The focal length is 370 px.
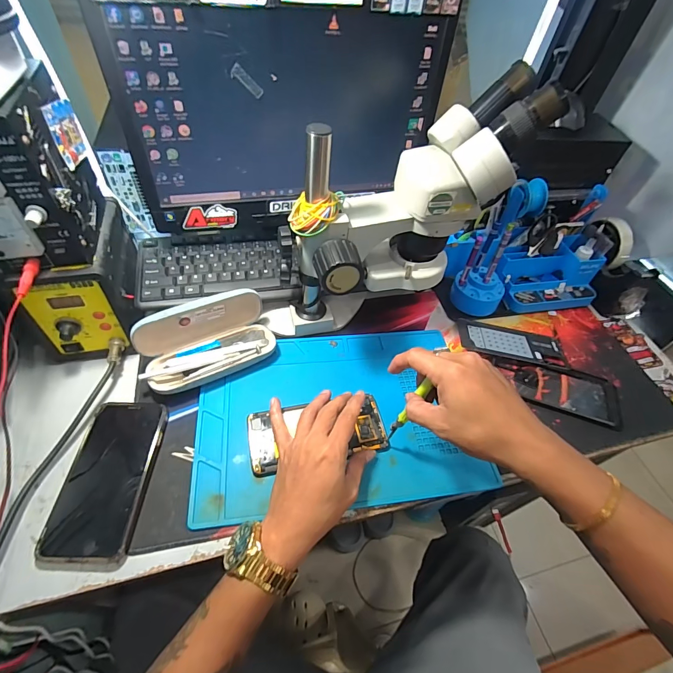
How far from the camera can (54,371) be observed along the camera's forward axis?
17.96 inches

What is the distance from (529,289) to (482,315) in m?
0.093

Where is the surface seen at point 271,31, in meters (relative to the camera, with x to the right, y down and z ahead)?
(-0.066, -0.308, 0.372)

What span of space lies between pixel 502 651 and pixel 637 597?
29.3 cm

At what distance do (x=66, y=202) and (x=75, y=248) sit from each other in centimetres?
4.7

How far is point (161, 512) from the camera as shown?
1.213 feet

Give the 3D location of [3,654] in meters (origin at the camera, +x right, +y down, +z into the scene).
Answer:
(-0.292, 0.278, 0.322)

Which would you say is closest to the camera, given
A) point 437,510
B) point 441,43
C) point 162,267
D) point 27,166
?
point 27,166

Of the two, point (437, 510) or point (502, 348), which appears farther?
point (437, 510)

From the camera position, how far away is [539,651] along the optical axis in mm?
902

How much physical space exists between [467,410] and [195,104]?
423mm

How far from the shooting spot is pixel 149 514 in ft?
1.213

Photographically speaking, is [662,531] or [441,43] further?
[441,43]

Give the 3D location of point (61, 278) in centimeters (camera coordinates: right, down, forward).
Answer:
(-28.6, -6.0, 38.2)

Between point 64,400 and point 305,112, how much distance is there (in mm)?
450

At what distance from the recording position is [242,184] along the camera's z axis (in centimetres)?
48.2

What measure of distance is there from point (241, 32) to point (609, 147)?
520 millimetres

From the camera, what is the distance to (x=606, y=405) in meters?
0.490

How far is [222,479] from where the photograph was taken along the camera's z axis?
1.293 feet

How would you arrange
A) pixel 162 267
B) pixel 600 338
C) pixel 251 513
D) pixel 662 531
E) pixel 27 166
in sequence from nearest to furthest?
pixel 662 531
pixel 27 166
pixel 251 513
pixel 162 267
pixel 600 338

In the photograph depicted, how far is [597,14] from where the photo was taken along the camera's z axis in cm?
50.1

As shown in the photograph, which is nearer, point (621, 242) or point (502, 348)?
point (502, 348)

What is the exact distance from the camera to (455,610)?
0.525 meters
